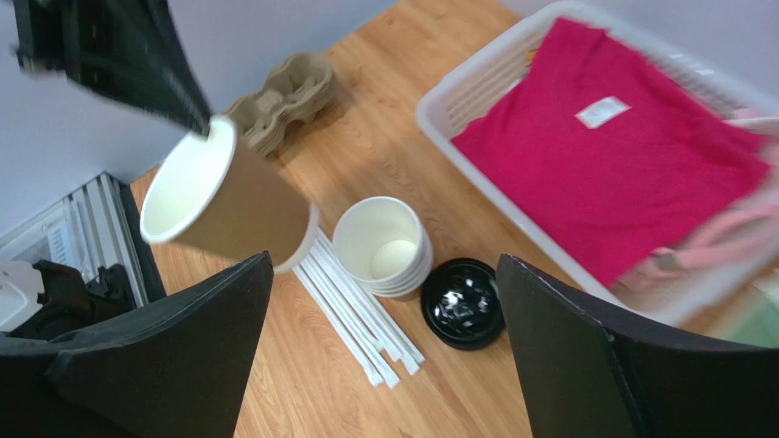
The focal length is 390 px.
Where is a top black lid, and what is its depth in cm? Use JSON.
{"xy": [461, 305], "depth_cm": 41.8}
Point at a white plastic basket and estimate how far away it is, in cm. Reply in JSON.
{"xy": [461, 99], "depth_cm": 49.6}
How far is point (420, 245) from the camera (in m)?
0.367
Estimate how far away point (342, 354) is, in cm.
48.3
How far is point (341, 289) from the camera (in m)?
0.517
